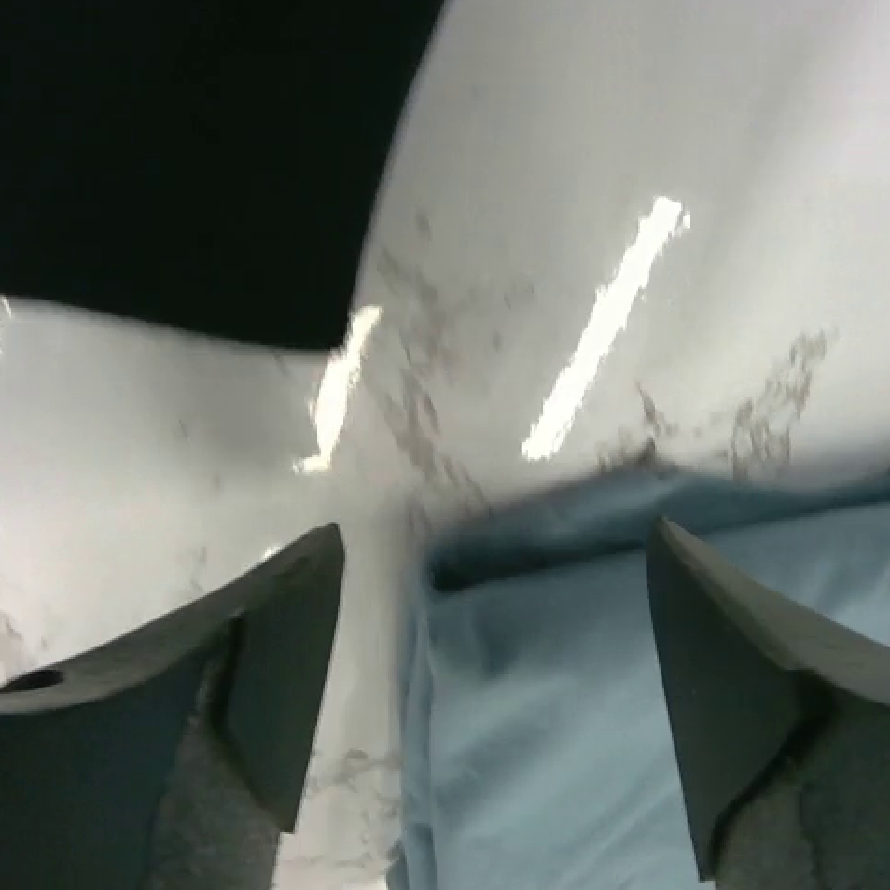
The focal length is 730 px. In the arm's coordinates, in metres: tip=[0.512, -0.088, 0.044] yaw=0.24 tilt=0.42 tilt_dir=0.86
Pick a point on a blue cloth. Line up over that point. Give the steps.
Blue cloth: pixel (540, 778)
Spot straight below the gripper: (450, 457)
Offset right in the image ≈ 0.009 m
Offset up in the image ≈ -0.088 m
Image right, in the arm's axes = (cos(yaw), sin(yaw)) = (cos(0.24), sin(0.24)) = (0.971, 0.238)
Image up, in the arm's axes = (-sin(yaw), cos(yaw)) = (-0.238, 0.971)
Move = offset right · image right + offset up · image up = 0.009 · (0.971, 0.238) + (-0.088) · (-0.238, 0.971) = (0.030, -0.083) m
New position = tip + move = (0.512, -0.088) + (0.030, -0.083) = (0.542, -0.171) m
Distance to move = √(0.030² + (-0.083)²) = 0.088 m
Already lined up (within 0.02 m)? 0.088 ≥ 0.02, so no
